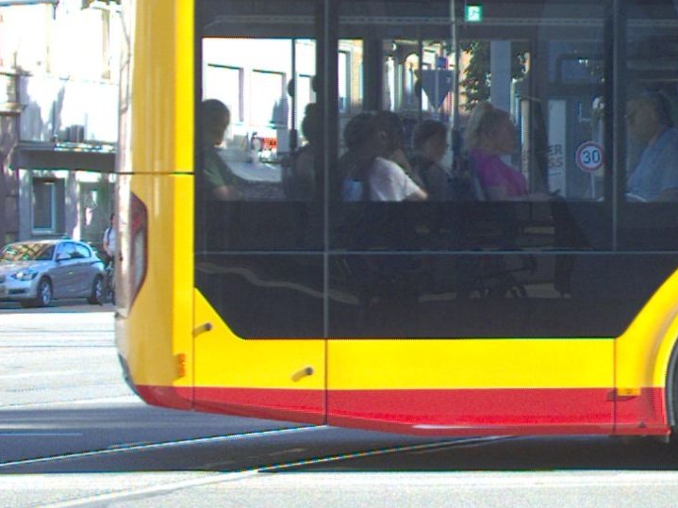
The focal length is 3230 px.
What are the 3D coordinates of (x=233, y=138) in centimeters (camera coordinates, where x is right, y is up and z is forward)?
(-59, 65, 1833)

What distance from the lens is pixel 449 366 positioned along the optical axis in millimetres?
17008

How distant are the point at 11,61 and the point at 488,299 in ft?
192

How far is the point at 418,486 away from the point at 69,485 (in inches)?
68.8

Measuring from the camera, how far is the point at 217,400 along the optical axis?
16.9 m

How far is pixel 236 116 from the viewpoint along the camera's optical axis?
18.3 metres

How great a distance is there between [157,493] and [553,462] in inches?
112

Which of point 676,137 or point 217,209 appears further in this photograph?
point 676,137

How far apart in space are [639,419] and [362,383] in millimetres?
1493

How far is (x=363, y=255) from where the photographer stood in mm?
16940

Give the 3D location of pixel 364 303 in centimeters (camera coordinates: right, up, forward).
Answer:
(13, -26, 1692)

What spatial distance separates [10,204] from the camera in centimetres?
7579

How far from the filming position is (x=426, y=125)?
17.6m

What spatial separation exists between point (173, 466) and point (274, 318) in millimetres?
1088

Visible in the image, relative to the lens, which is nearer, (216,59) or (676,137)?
(216,59)

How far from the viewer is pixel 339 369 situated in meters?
16.9

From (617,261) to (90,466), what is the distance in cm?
306

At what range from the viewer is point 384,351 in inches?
667

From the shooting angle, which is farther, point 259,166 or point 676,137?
point 676,137

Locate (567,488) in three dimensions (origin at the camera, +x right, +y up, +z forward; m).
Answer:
(1.16, -1.19, 16.42)

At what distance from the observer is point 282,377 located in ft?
55.5
